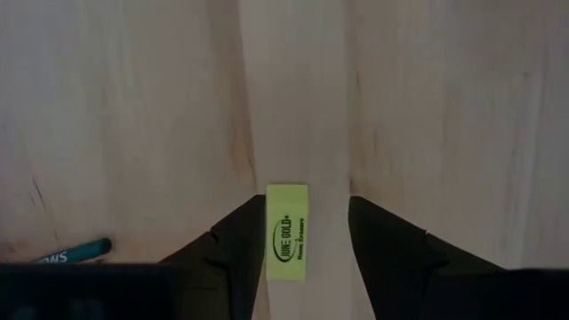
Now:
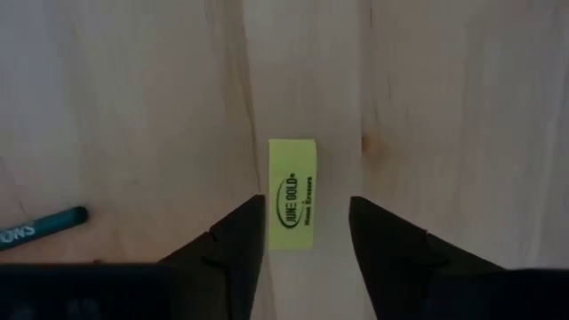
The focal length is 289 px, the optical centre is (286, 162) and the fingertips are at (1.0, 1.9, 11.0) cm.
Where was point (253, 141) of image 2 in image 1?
[254, 186]
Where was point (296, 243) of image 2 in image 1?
[291, 274]
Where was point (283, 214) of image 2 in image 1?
[278, 250]
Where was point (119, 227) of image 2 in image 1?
[137, 254]
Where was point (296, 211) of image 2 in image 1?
[290, 247]
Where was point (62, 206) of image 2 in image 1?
[91, 238]
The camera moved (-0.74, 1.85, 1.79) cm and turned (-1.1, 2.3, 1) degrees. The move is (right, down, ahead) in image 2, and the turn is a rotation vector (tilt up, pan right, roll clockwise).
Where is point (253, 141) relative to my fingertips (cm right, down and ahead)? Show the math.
Same point in image 1: (254, 186)
Lens distortion: small
Corrected for the turn = (254, 186) rotated by (1.1, -2.3, -1) degrees = (243, 181)
Shift in y = 181 - 141 = 40 px
Pixels from centre = 181 - 162 = 19 px
Depth = (focal length * move down - pixels from centre * move ahead) / shift = (289 * 1.85 - 19 * 1.79) / 40 = (534.65 - 34.01) / 40 = 500.64 / 40 = 12.5 cm
Right of the camera = (x - centre x) * depth / focal length = (253 - 286) * 12.5 / 289 = -1.4 cm
Down from the camera = (y - centre y) * depth / focal length = (141 - 162) * 12.5 / 289 = -0.9 cm
Offset = (right, down, depth) - fingertips = (-1.4, -0.9, 12.5) - (1.0, 1.9, 11.0) = (-2.4, -2.8, 1.5) cm
Between the fingers? no
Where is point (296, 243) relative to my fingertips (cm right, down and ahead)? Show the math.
Same point in image 1: (291, 274)
Lens distortion: small
Corrected for the turn = (291, 274) rotated by (1.1, -2.3, -1) degrees = (281, 268)
Shift in y = 268 - 243 = 25 px
Pixels from centre = 268 - 162 = 106 px
Depth = (focal length * move down - pixels from centre * move ahead) / shift = (289 * 1.85 - 106 * 1.79) / 25 = (534.65 - 189.74) / 25 = 344.91 / 25 = 13.8 cm
Right of the camera = (x - centre x) * depth / focal length = (296 - 286) * 13.8 / 289 = 0.5 cm
Down from the camera = (y - centre y) * depth / focal length = (243 - 162) * 13.8 / 289 = 3.9 cm
Offset = (right, down, depth) - fingertips = (0.5, 3.9, 13.8) - (1.0, 1.9, 11.0) = (-0.5, 2.0, 2.8) cm
Between the fingers? no
